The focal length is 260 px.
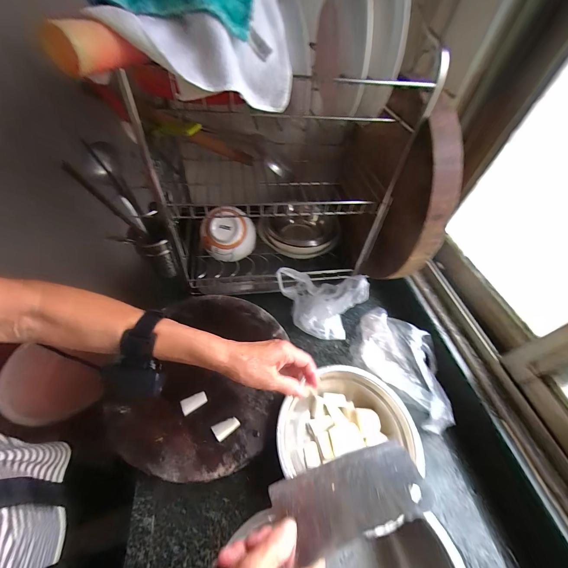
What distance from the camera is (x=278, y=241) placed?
56.4 centimetres

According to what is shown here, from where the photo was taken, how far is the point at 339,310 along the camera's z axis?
508 millimetres

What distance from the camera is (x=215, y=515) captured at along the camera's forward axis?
36.3 cm

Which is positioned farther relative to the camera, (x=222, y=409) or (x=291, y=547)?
(x=222, y=409)

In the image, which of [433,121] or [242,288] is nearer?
[433,121]

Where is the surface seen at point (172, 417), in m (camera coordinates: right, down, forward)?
(-0.173, 0.206, 0.396)

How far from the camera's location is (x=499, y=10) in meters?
0.367

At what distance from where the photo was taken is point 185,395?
1.351ft

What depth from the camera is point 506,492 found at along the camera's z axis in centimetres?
52.7

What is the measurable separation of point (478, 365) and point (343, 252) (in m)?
0.361

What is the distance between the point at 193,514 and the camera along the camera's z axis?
14.30 inches

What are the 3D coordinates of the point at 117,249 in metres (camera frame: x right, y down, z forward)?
(-0.368, -0.076, 0.564)

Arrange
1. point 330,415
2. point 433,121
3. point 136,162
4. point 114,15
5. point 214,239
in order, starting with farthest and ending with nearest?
point 214,239, point 330,415, point 136,162, point 433,121, point 114,15

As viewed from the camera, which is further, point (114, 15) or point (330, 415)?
point (330, 415)

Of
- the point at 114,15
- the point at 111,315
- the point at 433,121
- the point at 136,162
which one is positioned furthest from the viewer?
the point at 136,162

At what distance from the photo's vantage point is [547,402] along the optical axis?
0.378 metres

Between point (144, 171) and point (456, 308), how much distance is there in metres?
0.610

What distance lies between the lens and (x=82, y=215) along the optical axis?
1.671ft

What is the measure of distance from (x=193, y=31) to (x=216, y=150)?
0.287 meters

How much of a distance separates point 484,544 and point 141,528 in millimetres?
483

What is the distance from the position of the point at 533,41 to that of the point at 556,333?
0.438m

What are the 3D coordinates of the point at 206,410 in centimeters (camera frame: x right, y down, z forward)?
(-12.4, 20.1, 40.7)

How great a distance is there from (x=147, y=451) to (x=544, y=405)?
23.04 inches
